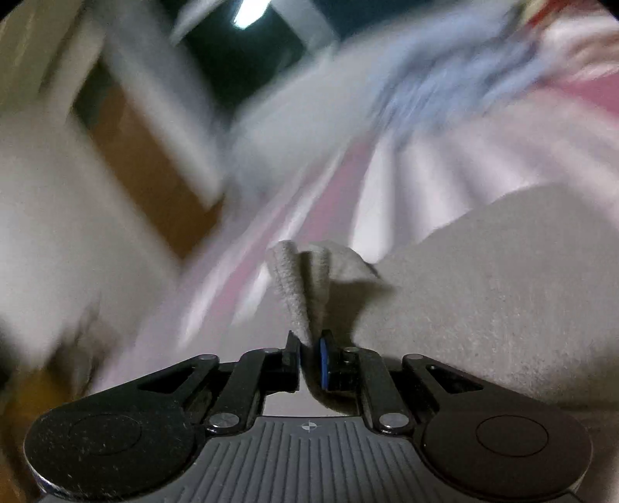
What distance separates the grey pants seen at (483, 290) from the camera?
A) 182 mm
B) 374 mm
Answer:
A
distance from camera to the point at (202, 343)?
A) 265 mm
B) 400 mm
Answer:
B
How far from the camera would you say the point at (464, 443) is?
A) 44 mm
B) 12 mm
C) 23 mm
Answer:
A
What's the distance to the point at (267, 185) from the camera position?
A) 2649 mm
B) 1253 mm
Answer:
B
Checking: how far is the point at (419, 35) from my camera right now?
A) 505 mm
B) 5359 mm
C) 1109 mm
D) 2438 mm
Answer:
A
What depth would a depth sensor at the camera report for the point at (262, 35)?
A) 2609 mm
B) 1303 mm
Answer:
B
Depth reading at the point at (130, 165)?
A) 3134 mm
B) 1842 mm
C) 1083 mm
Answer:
B
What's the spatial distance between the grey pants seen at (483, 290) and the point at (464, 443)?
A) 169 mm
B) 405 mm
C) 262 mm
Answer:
A
